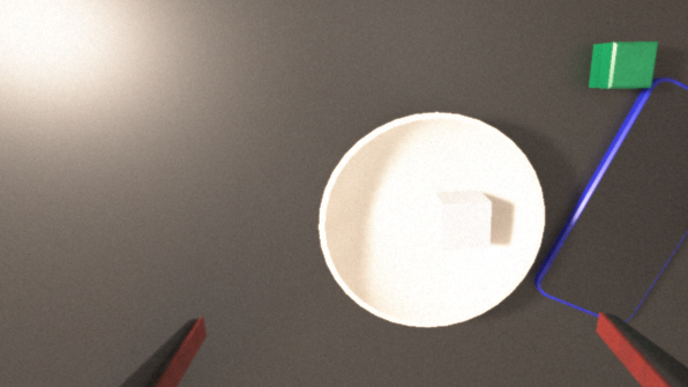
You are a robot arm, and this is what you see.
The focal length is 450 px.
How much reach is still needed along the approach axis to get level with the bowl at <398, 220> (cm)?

18 centimeters

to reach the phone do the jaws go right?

yes

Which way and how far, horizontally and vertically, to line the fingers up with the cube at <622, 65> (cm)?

13 centimeters to the right / 6 centimeters up

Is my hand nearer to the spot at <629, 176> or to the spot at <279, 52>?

the spot at <279, 52>

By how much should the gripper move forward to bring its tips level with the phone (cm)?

18 centimeters

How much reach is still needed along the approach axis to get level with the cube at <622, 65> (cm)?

16 centimeters

